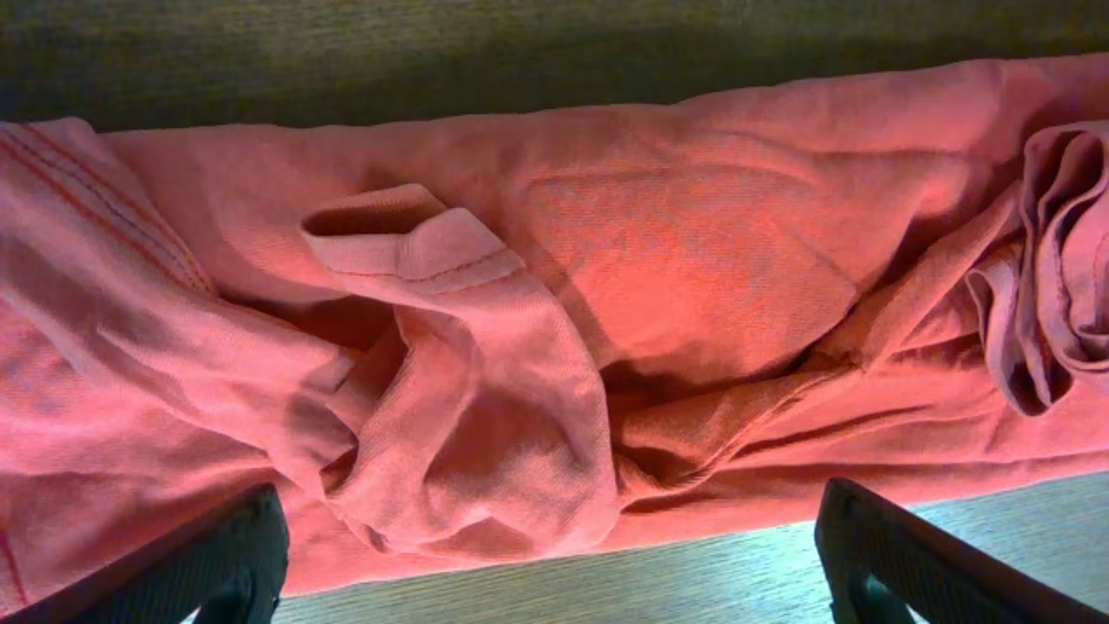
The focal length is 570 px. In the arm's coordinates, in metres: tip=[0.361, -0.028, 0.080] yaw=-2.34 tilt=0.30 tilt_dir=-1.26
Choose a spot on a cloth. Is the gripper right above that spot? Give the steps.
Cloth: pixel (548, 330)
Where the gripper would land: (521, 397)
Offset right in the picture ~ 0.005 m
Offset up in the picture ~ 0.020 m
Picture right, in the arm's axes = (cos(yaw), sin(yaw)) = (cos(-2.34), sin(-2.34)) = (-0.696, -0.718)
Picture up, in the arm's axes = (-sin(yaw), cos(yaw)) = (0.718, -0.696)
Move = offset right * picture right + offset up * picture up = 0.005 * (-0.696, -0.718) + 0.020 * (0.718, -0.696) = (0.011, -0.018) m
Target = tip + move = (0.361, -0.028) + (0.011, -0.018) = (0.372, -0.046) m
Distance to move = sqrt(0.011**2 + (-0.018)**2) = 0.021 m
Lined up (within 0.02 m)? 0.021 >= 0.02, so no
